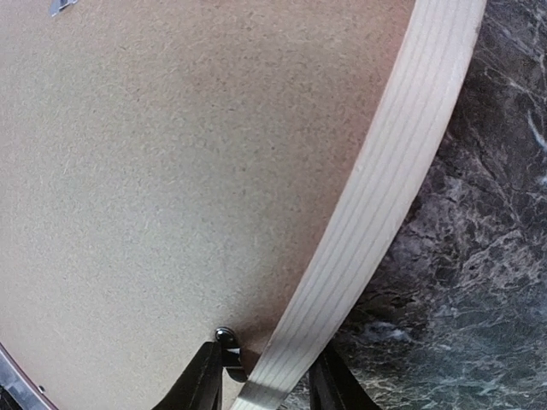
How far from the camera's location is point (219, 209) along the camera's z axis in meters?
0.091

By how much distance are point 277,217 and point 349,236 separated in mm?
23

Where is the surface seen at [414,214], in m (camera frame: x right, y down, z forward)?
(0.041, 0.003, 0.074)

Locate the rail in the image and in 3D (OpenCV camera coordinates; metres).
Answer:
[385, 188], at (0.029, -0.004, 0.067)

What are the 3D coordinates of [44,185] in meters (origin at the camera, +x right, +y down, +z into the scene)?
(-0.110, -0.010, 0.116)

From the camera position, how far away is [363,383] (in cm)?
9.3

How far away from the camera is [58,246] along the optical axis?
122 millimetres

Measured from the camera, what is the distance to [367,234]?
70 mm

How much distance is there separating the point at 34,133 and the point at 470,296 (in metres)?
0.194

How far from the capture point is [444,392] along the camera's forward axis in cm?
8.3

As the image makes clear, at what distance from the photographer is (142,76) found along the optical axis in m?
0.088

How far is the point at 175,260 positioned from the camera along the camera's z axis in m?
0.100

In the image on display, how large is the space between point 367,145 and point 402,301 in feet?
0.163

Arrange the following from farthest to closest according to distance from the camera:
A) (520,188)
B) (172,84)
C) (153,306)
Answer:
(153,306) → (172,84) → (520,188)

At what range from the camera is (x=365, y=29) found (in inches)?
2.59

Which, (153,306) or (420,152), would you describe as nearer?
(420,152)

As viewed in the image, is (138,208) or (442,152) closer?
(442,152)

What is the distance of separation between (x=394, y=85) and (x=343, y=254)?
44 mm

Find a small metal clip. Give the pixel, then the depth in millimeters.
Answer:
(229,341), 102 millimeters
